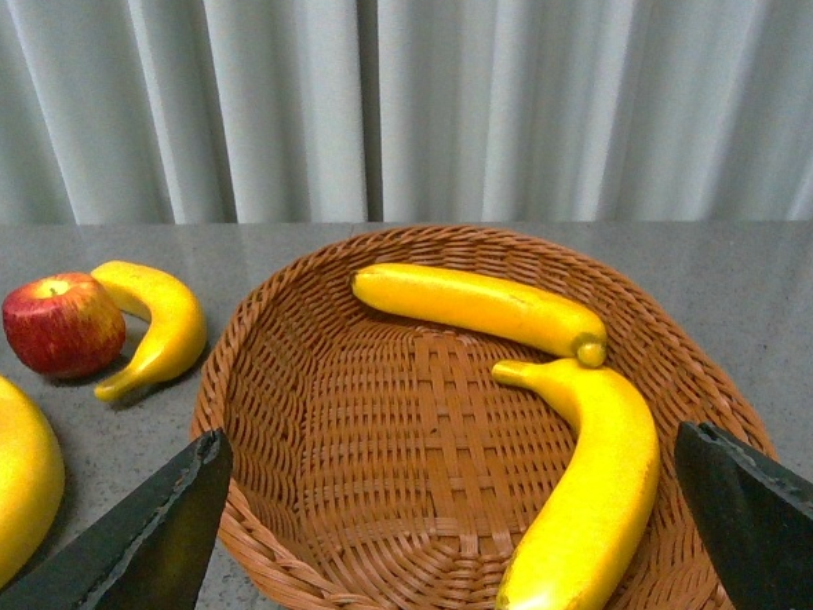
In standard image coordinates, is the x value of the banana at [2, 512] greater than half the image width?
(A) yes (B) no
(B) no
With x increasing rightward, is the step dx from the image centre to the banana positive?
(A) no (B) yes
(A) no
